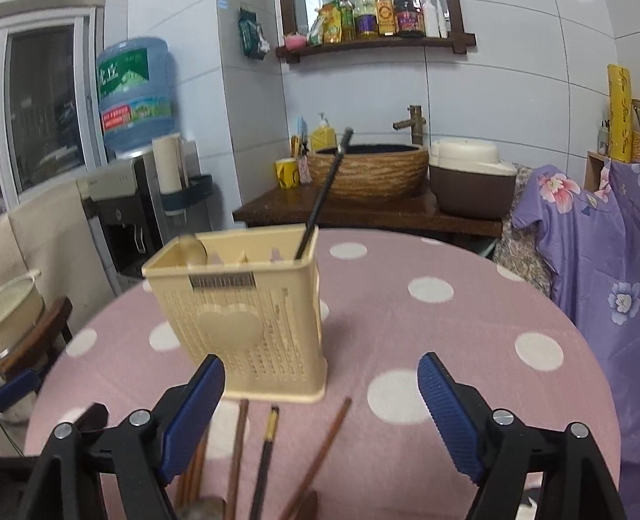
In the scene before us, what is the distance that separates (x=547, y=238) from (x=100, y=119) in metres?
1.51

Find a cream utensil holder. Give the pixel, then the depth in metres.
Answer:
[243,323], 0.224 metres

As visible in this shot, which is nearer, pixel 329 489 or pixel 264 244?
pixel 329 489

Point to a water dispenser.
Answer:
(127, 217)

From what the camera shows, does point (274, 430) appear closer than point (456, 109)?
Yes

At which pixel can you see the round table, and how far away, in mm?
(466, 313), 362 mm

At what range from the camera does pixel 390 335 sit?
0.35 meters

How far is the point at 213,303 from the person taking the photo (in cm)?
21.9

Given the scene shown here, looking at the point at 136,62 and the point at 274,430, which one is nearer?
the point at 274,430

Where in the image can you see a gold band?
(271, 424)

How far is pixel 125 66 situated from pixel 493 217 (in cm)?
113.2

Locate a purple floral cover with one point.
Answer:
[635,280]

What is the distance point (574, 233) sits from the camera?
52.2 centimetres

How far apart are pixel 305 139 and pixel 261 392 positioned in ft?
3.60

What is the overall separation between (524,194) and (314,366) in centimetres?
69.2

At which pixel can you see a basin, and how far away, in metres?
(369,168), 0.749 metres

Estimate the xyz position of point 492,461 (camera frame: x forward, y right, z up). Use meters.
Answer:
(0.053, 0.044, -0.050)

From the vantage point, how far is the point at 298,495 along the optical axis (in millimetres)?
177

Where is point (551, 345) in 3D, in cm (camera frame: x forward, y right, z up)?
(27.7, 29.1, -10.2)

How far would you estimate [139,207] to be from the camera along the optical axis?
0.76 meters

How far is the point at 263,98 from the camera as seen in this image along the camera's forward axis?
3.290 ft

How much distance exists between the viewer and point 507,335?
1.020ft

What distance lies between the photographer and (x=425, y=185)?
0.96 metres
